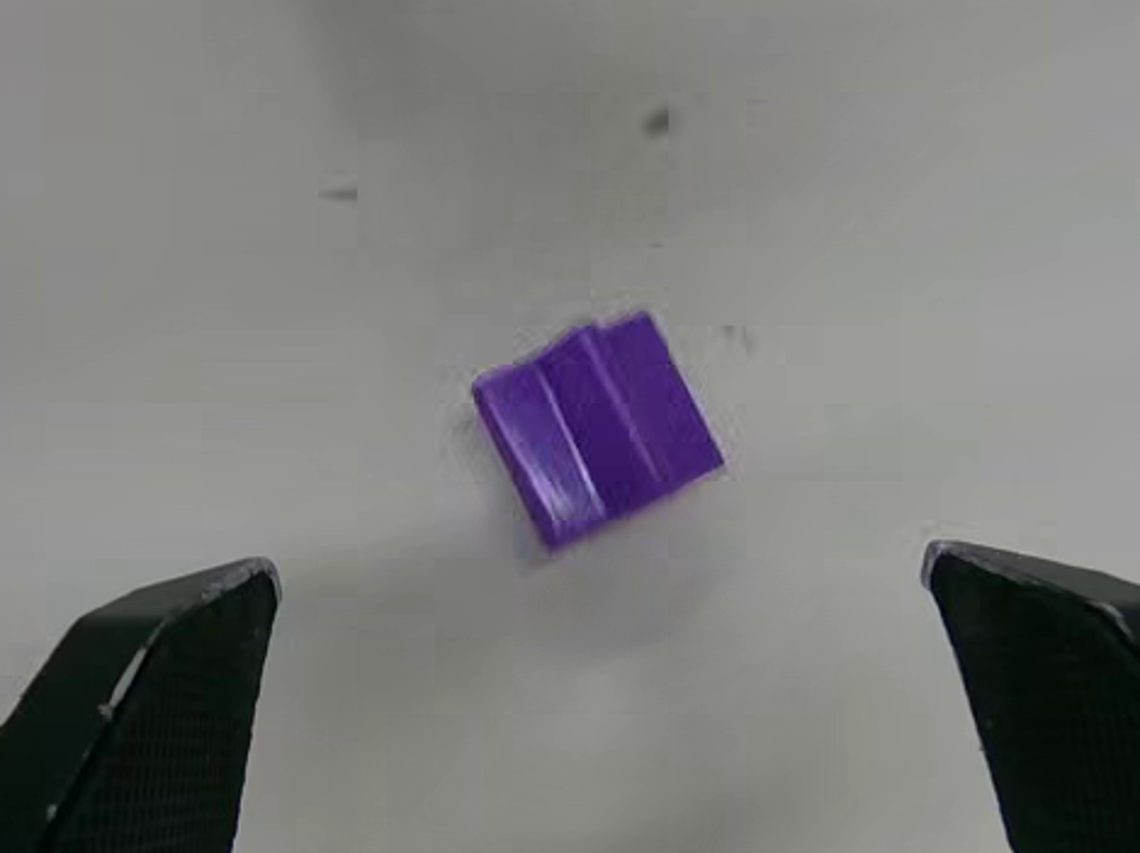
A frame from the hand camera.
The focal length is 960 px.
The purple block width?
30 mm
What's the depth of the purple block in this frame?
145 mm
